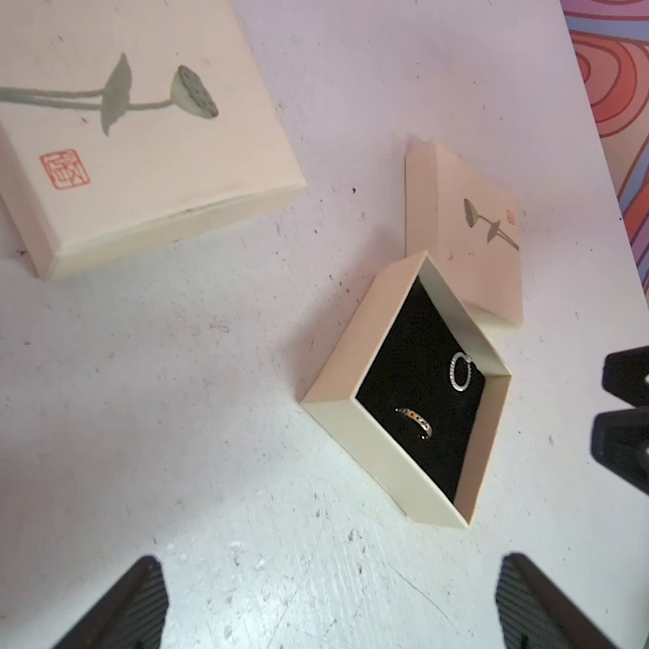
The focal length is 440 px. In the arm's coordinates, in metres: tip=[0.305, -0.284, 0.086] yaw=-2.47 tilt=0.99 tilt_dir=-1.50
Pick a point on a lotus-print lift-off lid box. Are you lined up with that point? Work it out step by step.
Lotus-print lift-off lid box: at (89, 49)
Spot straight below the gripper: (191, 543)
Offset right in the picture ~ -0.058 m
Offset up in the picture ~ 0.124 m
Picture right, in the arm's axes = (cos(yaw), sin(yaw)) = (cos(-2.47), sin(-2.47)) = (-0.783, -0.622)
Picture up, in the arm's axes = (-sin(yaw), cos(yaw)) = (0.622, -0.783)
Move = offset right * picture right + offset up * picture up = -0.058 * (-0.783, -0.622) + 0.124 * (0.622, -0.783) = (0.123, -0.061) m
Target = tip + move = (0.305, -0.284) + (0.123, -0.061) = (0.428, -0.345) m
Length of the move = sqrt(0.123**2 + (-0.061)**2) = 0.137 m
Lined up (within 0.02 m)? 0.137 >= 0.02, so no
